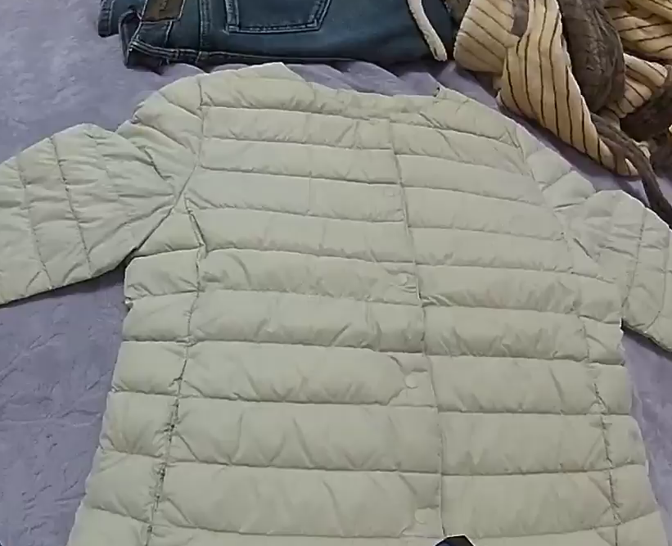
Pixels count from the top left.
the point at x=205, y=200 z distance from camera: 39.9 centimetres.
the point at x=462, y=467 depth value: 30.6 centimetres.
farthest of the point at x=303, y=498 and the point at x=16, y=139: The point at x=16, y=139.
camera range to the point at x=329, y=78: 55.4 centimetres.
the point at x=499, y=520 z distance from camera: 28.8 centimetres.
measured depth of the point at x=98, y=345: 34.6 centimetres.
